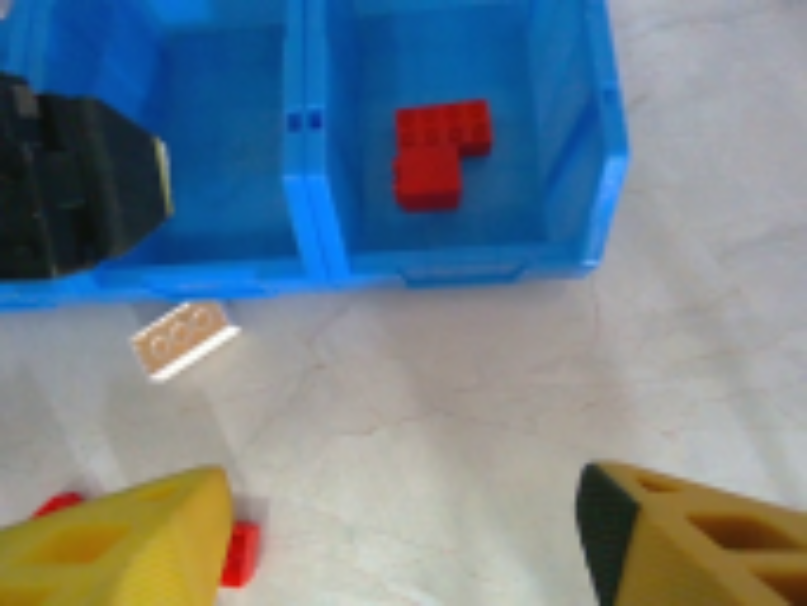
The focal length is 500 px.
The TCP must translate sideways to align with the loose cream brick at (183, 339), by 14.2 cm to the left.
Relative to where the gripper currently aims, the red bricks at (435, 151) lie 2.2 cm to the right and 2.0 cm up.
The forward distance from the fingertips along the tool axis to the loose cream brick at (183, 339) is 21.0 cm.
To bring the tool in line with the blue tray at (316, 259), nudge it left.
